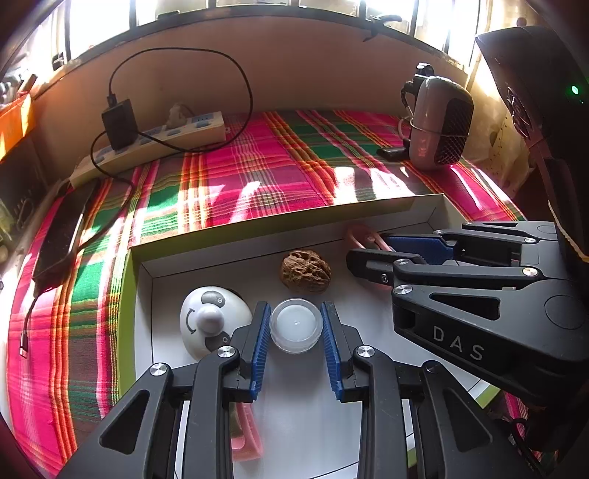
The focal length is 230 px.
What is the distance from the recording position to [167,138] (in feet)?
0.773

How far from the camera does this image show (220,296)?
11.3cm

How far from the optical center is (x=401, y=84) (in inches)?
14.66

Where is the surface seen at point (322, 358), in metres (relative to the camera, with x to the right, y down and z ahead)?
(0.015, 0.059, 0.114)

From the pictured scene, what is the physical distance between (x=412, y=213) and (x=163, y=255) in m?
0.187

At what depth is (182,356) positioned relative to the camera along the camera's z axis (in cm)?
10.7

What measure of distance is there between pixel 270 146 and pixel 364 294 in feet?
0.709

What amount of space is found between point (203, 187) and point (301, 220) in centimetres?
11.7

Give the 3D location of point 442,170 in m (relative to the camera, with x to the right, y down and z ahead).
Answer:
(0.220, -0.120, 0.270)

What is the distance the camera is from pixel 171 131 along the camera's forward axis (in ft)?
0.816

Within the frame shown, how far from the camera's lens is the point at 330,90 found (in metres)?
0.363

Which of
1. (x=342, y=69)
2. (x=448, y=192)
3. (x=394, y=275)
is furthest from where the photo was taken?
(x=342, y=69)

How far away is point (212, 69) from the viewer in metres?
0.270

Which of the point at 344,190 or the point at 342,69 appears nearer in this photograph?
the point at 344,190

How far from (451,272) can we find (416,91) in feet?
0.880

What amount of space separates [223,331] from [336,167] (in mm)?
197

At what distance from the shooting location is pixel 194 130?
0.802ft

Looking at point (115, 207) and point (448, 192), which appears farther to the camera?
point (448, 192)

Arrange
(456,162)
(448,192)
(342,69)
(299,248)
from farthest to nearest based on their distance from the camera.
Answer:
1. (342,69)
2. (456,162)
3. (448,192)
4. (299,248)

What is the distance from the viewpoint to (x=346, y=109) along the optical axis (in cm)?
40.5

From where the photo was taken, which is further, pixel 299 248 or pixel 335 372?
pixel 299 248

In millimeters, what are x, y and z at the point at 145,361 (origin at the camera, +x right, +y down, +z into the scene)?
(-82, 61, 94)

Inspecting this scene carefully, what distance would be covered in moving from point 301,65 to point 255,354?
0.439m
